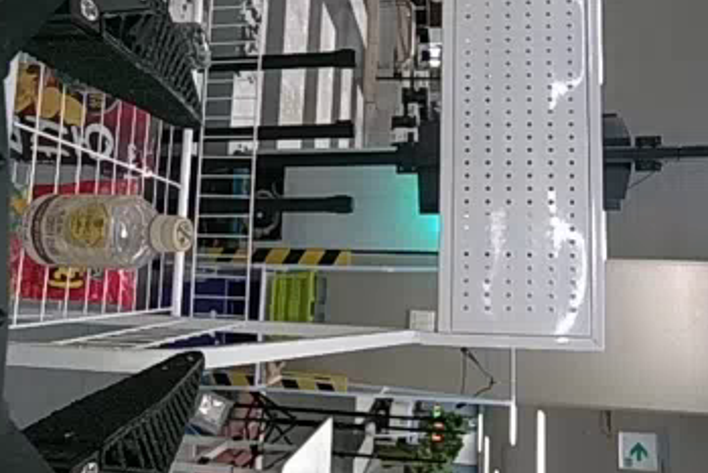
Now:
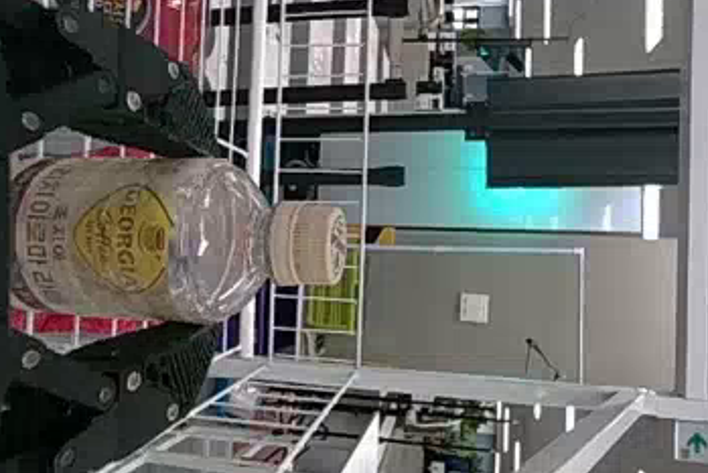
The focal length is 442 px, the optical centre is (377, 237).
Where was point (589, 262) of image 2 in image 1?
hidden
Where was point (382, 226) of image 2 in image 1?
[340, 249]
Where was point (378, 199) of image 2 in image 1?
[337, 226]
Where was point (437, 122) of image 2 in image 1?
[373, 159]
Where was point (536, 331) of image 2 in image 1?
hidden
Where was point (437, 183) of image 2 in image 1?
[389, 211]
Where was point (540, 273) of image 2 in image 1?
hidden
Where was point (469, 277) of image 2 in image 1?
[413, 294]
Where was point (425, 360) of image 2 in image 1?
[378, 372]
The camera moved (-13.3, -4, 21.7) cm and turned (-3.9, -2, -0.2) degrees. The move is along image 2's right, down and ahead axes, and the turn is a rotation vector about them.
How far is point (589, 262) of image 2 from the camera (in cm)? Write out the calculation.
Same point in image 1: hidden, so can't triangulate
Depth ~ 187.3 cm
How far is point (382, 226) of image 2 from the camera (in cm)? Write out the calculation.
Same point in image 1: (340, 249)
Lens distortion: small
Without the rotation = (340, 249) rotated by (3.9, 2, 0.2) degrees = (356, 219)
Disparity in x = 356 - 382 = -26 px
Pixels from centre = 356 - 377 = -21 px
Depth = (focal length * move right - pixels from centre * move ahead) / disparity = (442 * (-13.3) - (-21) * 21.7) / (-26) = (-5878.6 - (-455.7)) / (-26) = -5422.9 / (-26) = 208.6 cm
